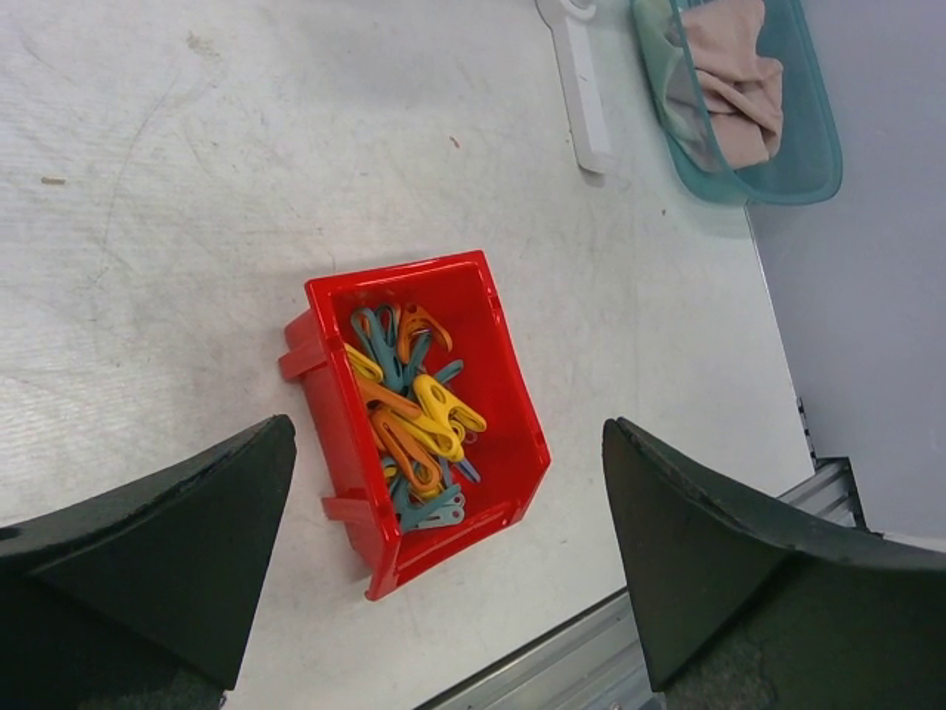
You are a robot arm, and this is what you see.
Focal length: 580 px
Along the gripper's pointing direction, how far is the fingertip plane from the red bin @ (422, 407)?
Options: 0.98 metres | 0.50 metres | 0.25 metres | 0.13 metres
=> 0.13 metres
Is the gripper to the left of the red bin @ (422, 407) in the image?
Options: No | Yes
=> No
